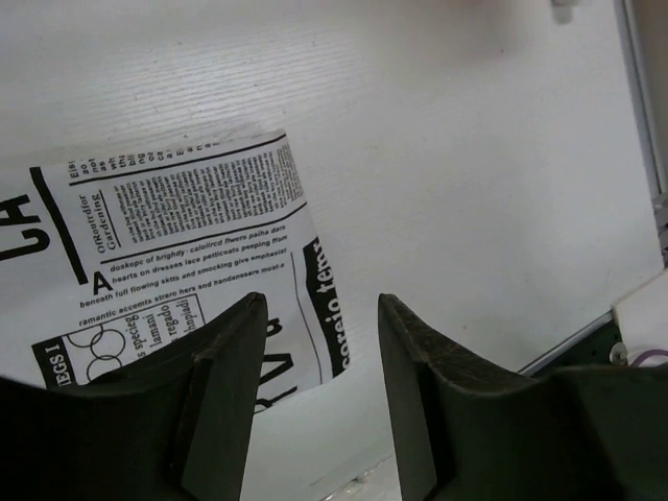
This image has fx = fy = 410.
From this vantage point, how far off is the point at <636, 175>? No need to be exact. -> The distance from the camera to the point at <636, 175> is 481 mm.
From this vantage point, how far off is the trousers located at <188, 230>? No need to be exact. -> The distance from the camera to the trousers located at <188, 230> is 266 mm.
From this vantage point, how far off is the point at <128, 218>? No need to be exact. -> The distance from the camera to the point at <128, 218> is 254 mm.
From this vantage point, how far off is the point at <412, 271>? No need to be exact. -> The distance from the camera to the point at <412, 271> is 363 mm.
From this vantage point, how far off is the point at <340, 406>? No need to be exact. -> The distance from the camera to the point at <340, 406> is 341 mm.
From this vantage point, how far off is the point at <485, 287>? No need to be exact. -> The distance from the camera to the point at <485, 287> is 397 mm.
Please report the distance between the lens and the point at <287, 57>. No need to be exact. -> From the lens, the point at <287, 57> is about 310 mm away.
